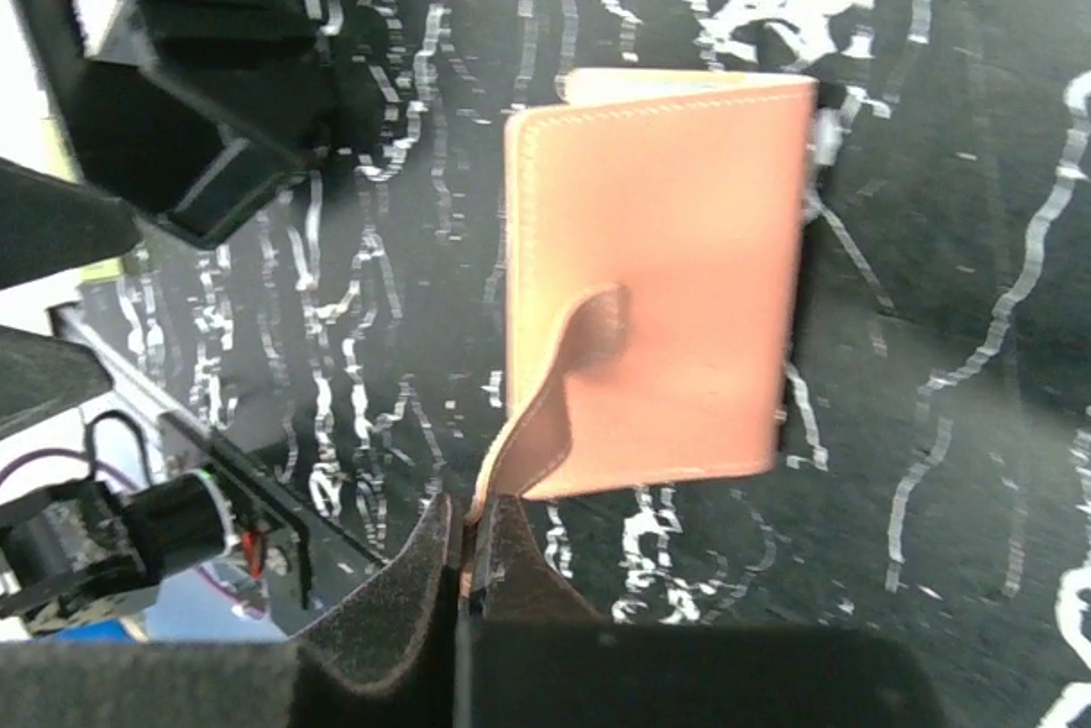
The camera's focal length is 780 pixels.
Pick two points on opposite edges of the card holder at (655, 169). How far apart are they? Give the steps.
Physical size: about 7.5 cm
Edges: (507, 285), (789, 313)
Size in the image = sqrt((789 - 507)^2 + (313 - 285)^2) = 283 px
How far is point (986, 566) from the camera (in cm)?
19.8
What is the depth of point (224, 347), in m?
0.481
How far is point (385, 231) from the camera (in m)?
0.333
